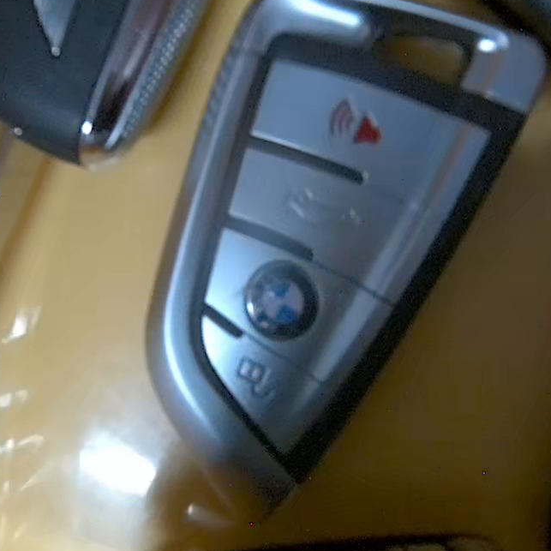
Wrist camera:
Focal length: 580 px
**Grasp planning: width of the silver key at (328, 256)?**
38 mm

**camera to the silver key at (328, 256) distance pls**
80 mm

